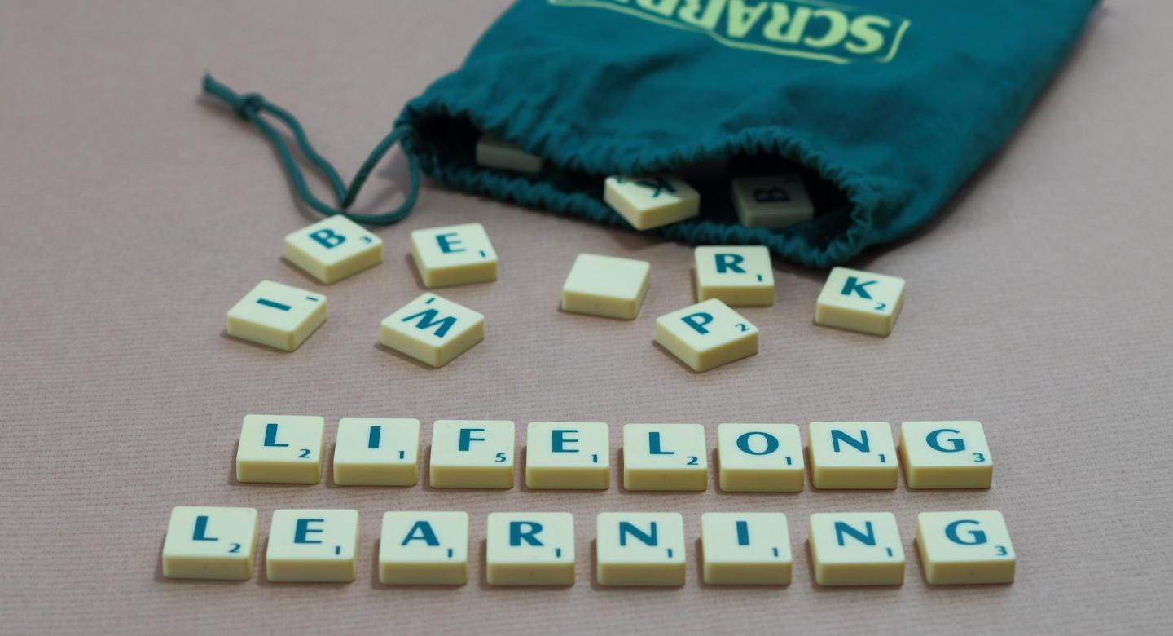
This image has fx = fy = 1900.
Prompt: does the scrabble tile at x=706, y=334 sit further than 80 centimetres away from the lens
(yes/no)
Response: no

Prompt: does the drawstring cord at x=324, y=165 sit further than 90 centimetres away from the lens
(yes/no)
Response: no

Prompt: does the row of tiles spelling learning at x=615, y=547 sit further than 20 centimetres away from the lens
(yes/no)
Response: yes

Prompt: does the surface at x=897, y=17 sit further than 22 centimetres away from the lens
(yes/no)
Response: yes

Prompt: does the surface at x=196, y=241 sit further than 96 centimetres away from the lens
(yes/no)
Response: no

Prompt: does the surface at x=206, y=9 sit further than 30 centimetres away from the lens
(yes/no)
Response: yes

